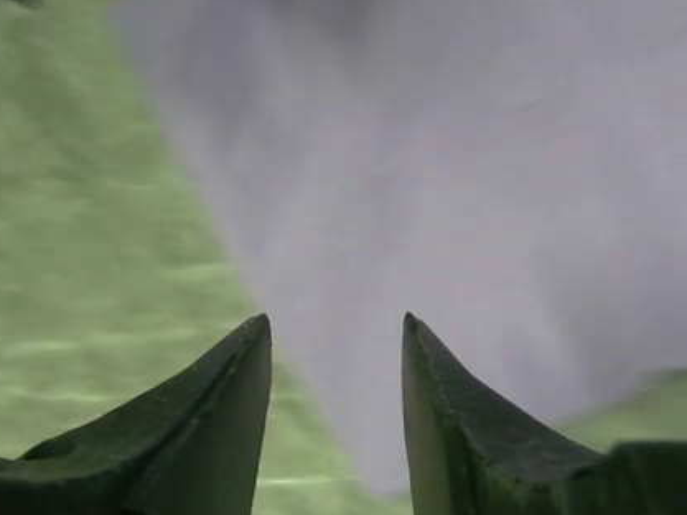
In camera coordinates, the shirt at pixel (526, 142) has a depth of 246 mm.
From the lens, the surface at (266, 84) is about 282 mm away.
The picture puts the surface at (646, 183) at a depth of 233 mm.
